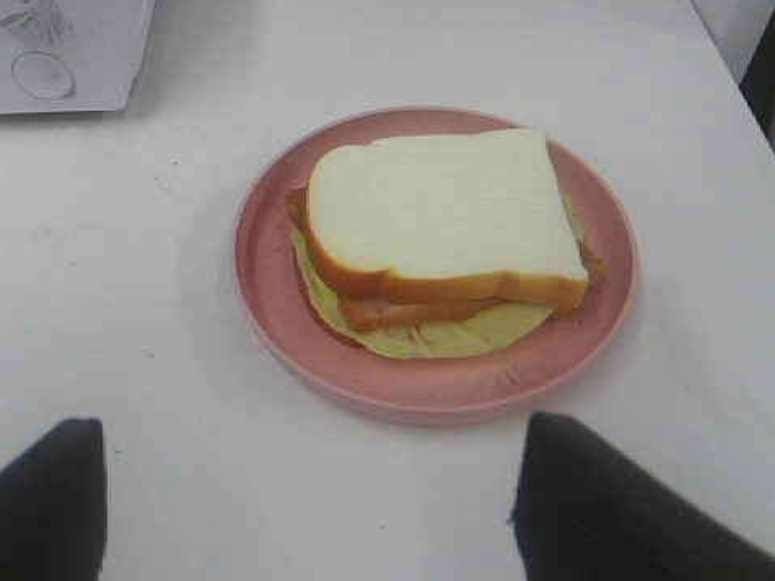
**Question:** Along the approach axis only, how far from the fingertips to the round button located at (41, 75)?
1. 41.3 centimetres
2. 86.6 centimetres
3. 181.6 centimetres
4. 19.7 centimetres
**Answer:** 1

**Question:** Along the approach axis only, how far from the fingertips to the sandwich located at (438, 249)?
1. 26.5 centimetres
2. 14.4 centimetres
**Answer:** 1

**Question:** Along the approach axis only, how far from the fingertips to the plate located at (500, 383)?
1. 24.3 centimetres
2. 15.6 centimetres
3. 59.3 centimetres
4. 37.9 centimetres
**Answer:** 1

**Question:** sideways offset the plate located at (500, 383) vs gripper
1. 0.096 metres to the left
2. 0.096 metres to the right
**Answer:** 2

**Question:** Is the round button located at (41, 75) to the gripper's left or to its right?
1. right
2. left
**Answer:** 2

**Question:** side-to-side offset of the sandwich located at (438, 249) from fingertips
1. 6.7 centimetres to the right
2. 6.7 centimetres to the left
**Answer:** 1

